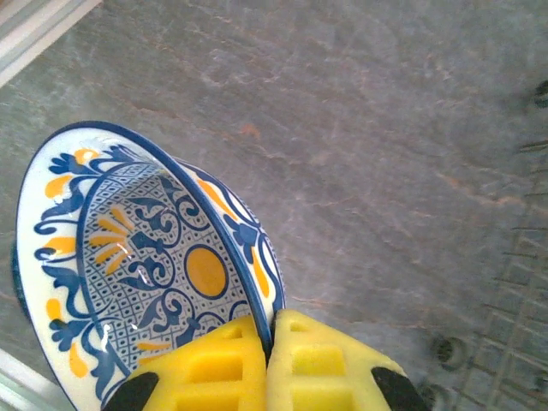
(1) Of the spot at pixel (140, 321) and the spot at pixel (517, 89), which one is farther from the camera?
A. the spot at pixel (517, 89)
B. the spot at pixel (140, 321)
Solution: A.
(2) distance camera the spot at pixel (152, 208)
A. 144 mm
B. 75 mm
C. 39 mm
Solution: A.
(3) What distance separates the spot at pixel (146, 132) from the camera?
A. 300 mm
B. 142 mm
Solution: A.
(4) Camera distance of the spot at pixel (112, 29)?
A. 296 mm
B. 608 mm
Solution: A.
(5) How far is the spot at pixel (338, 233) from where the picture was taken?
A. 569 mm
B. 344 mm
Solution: B.
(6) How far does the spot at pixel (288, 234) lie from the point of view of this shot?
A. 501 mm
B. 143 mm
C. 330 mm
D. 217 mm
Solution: C.
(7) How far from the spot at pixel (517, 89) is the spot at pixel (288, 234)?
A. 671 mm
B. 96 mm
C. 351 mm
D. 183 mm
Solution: C.
